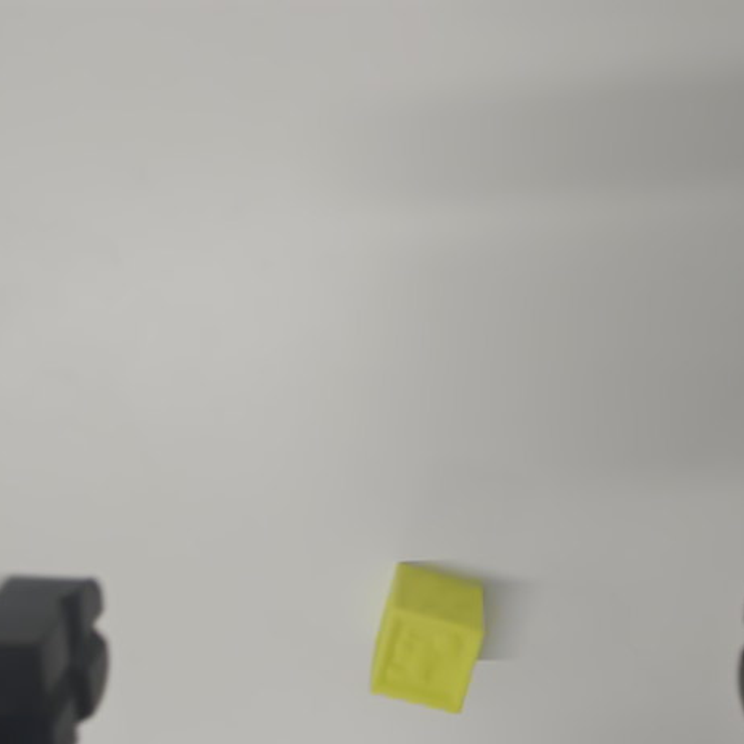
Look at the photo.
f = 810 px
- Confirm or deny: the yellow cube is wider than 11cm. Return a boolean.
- False
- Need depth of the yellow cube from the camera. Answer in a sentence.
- The depth is 45.6cm.
